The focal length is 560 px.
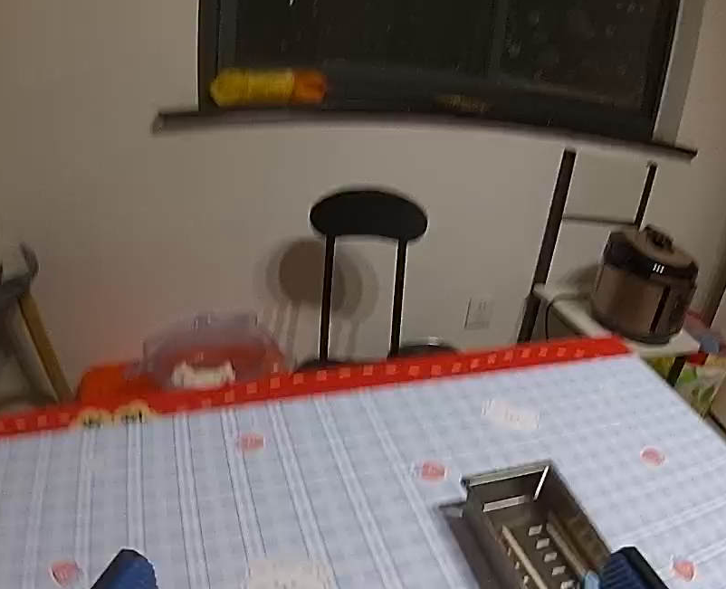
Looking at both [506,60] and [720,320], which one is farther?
[720,320]

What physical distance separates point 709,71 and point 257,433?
5.805ft

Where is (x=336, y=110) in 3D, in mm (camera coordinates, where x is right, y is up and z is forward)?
(-61, 420, 1222)

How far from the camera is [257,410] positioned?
1.922 ft

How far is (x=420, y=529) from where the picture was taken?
457mm

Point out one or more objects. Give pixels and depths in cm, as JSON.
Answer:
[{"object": "tray", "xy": [511, 480], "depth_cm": 47.5}]

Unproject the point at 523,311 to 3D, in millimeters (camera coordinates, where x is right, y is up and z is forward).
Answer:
(503, -44, 1711)

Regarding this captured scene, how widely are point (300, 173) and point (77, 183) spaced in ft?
1.679

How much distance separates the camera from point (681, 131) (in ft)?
5.131

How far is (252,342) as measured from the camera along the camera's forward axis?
133.4cm

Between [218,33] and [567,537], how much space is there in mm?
1212

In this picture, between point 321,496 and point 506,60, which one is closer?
point 321,496

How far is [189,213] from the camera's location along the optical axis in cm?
123.7

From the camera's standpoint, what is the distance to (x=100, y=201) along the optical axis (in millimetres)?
1146

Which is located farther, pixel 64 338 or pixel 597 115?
pixel 597 115

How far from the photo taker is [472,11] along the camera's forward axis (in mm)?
1328

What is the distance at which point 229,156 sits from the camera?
1.209 metres

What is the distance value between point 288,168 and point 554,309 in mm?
843
